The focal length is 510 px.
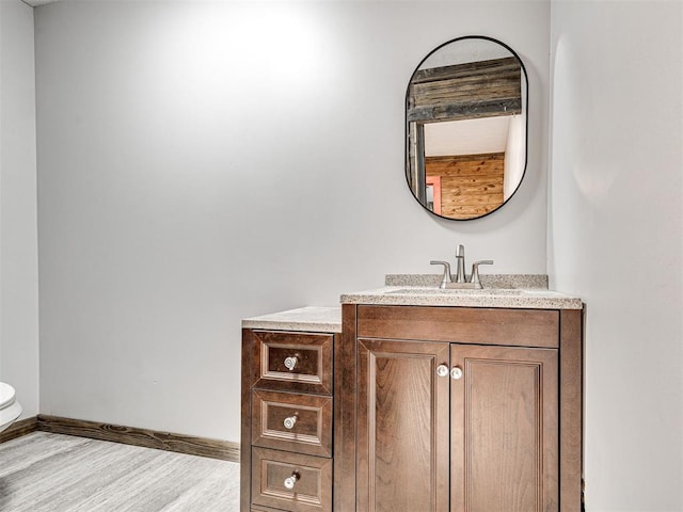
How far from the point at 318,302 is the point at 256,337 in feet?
1.93

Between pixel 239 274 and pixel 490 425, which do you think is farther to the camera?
pixel 239 274

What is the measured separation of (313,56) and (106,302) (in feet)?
5.83

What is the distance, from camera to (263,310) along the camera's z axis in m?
2.59

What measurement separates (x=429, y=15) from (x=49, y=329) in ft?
8.97

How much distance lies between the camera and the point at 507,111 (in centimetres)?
219

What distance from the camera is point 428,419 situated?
66.6 inches

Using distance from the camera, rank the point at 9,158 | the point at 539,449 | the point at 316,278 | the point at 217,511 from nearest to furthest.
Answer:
the point at 539,449
the point at 217,511
the point at 316,278
the point at 9,158

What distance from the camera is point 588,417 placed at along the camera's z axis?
4.87ft

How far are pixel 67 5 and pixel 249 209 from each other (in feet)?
5.62

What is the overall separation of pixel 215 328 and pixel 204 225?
54cm

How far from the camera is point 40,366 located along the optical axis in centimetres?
309

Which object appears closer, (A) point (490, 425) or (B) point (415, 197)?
(A) point (490, 425)

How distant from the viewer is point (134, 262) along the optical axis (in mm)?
2850

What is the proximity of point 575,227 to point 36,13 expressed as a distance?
3.26 m

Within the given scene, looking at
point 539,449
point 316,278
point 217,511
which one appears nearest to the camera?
point 539,449

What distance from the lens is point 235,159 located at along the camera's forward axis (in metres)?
2.63

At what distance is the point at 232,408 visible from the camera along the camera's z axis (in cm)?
263

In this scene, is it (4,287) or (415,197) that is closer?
(415,197)

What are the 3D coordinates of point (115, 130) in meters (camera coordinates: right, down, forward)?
(-1.27, -0.71, 2.89)

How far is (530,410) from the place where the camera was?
5.25 ft

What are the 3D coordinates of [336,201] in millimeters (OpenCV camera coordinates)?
(-23, -263, 2455)

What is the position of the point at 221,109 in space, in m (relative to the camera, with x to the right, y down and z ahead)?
(-0.62, -0.76, 2.66)
